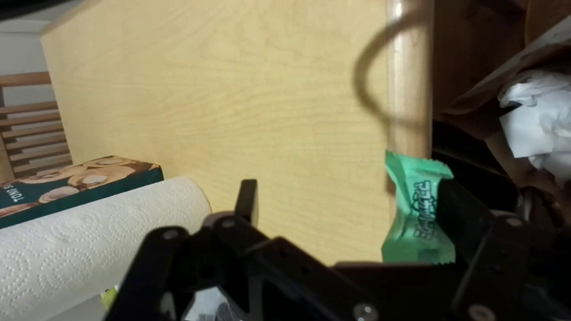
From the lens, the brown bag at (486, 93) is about five hundred twenty-seven millimetres away.
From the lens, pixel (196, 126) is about four hundred forty-five millimetres away.
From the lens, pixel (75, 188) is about four hundred seventy-one millimetres away.
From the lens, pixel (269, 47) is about three hundred twenty-two millimetres away.
